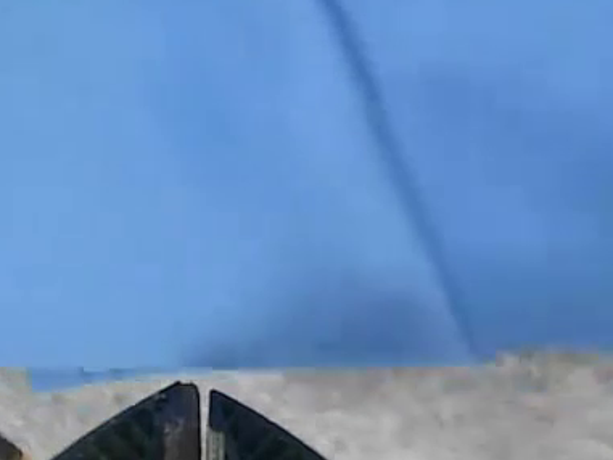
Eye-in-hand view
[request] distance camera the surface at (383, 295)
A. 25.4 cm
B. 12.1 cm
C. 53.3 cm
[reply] B
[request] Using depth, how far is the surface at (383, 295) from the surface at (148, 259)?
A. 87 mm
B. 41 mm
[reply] B
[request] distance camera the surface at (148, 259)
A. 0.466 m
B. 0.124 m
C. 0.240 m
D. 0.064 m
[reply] B
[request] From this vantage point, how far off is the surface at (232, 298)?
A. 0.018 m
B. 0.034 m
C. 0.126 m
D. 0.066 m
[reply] C
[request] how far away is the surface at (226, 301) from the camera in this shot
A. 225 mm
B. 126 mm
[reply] B
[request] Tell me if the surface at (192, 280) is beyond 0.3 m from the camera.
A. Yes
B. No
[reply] B
